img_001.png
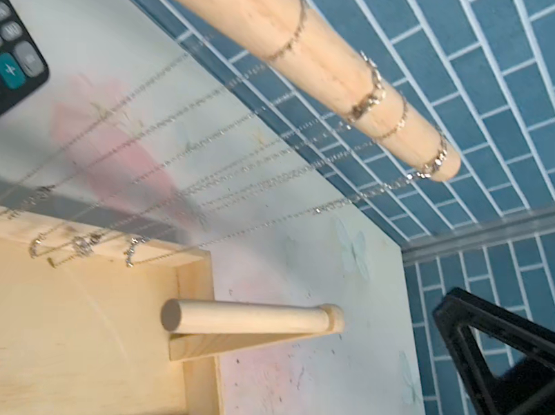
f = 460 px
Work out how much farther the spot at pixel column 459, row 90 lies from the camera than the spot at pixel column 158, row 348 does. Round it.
Approximately 10 in.
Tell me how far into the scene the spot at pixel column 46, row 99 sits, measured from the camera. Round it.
Its depth is about 13 in.
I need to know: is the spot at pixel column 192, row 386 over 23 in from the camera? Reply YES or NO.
NO
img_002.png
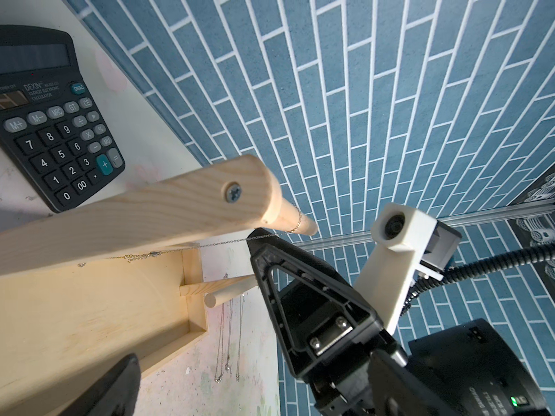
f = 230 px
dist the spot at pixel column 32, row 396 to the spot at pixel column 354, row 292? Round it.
About 11 in apart.
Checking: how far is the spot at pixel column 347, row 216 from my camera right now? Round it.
I'd say 34 in.
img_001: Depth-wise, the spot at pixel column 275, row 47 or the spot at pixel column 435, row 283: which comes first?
The spot at pixel column 275, row 47 is closer to the camera.
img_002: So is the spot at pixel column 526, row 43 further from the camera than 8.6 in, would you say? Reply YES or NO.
YES
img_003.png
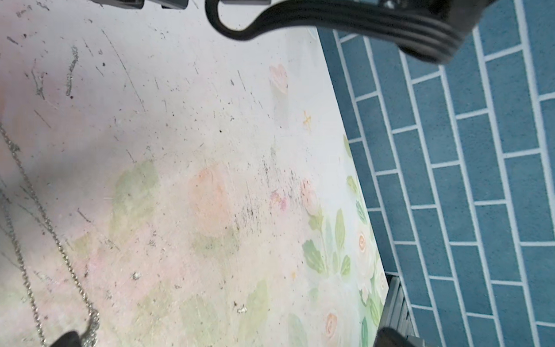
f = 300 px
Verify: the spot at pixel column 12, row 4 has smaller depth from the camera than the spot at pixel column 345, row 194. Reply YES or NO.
YES
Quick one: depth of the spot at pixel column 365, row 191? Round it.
Around 22 in.
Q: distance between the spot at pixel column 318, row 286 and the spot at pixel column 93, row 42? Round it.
My estimate is 12 in.
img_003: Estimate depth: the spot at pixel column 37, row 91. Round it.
That's 5 in.
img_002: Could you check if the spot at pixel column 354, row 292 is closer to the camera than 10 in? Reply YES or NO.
YES
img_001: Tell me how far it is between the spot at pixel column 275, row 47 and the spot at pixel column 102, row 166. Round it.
About 11 in.
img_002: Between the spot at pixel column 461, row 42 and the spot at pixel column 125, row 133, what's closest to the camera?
The spot at pixel column 125, row 133 is nearer the lens.
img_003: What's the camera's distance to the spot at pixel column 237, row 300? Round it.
9 in, roughly.
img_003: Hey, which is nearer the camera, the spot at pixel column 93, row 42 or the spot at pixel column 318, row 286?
Pretty sure it's the spot at pixel column 93, row 42.
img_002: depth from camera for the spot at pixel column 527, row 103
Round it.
Estimated at 20 in.
